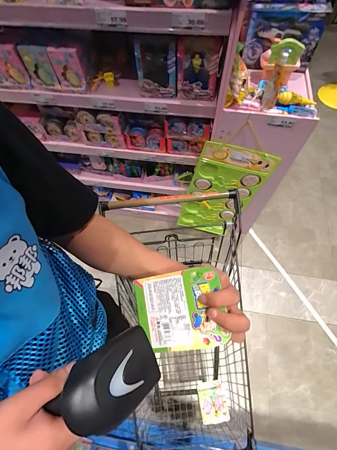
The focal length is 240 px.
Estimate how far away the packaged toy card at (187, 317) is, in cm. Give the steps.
Opposite edges: (136, 303), (221, 286)
True size ≈ 11.7 cm
Apparent size = sqrt((221 - 136)^2 + (303 - 286)^2) = 87 px
Depth = focal length * true size / apparent size = 240 * 11.7 / 87 = 32.3 cm
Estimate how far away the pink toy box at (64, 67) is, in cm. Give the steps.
Opposite edges: (60, 47), (76, 92)
True size ≈ 17.4 cm
Apparent size = sqrt((76 - 60)^2 + (92 - 47)^2) = 48 px
Depth = focal length * true size / apparent size = 240 * 17.4 / 48 = 87.0 cm
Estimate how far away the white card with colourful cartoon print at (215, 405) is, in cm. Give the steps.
Opposite edges: (213, 380), (213, 424)
True size ≈ 16.4 cm
Apparent size = 424 - 380 = 44 px
Depth = focal length * true size / apparent size = 240 * 16.4 / 44 = 89.5 cm
